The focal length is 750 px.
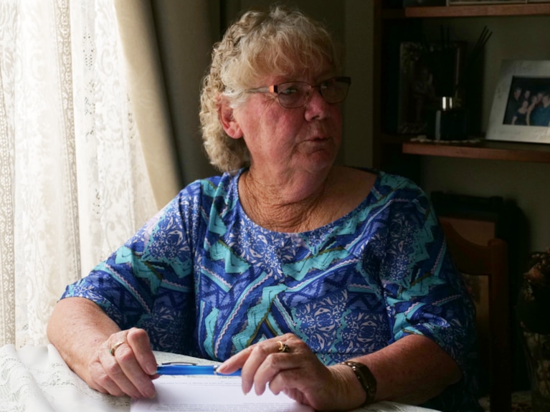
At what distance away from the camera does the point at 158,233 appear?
5.42 feet

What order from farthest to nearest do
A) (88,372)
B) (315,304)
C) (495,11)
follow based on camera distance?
(495,11) > (315,304) > (88,372)

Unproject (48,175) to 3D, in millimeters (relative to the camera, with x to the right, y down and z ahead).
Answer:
(-555, -76, 1826)

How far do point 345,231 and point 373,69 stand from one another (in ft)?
4.02

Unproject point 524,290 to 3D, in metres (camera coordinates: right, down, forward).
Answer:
(0.60, 0.20, 1.80)

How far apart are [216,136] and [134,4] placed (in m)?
0.43

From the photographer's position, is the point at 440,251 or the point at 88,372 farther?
the point at 440,251

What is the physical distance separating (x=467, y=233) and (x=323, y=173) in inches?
44.3

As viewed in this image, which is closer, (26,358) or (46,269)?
(26,358)

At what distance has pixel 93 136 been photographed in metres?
1.94

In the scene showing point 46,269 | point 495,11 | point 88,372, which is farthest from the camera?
point 495,11

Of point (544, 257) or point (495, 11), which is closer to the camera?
point (544, 257)

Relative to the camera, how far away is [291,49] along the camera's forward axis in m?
1.60

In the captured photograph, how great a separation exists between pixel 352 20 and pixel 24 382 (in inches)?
82.1

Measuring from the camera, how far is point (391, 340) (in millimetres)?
1535

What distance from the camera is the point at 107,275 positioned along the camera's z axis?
1.56 metres

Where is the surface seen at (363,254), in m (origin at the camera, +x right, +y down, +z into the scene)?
(0.18, 0.10, 1.53)

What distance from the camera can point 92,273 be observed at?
61.8 inches

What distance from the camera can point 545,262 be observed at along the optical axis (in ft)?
5.67

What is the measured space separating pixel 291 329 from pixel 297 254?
161 millimetres

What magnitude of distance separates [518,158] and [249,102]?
37.3 inches

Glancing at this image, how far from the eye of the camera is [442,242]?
5.07 feet

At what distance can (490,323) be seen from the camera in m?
1.65
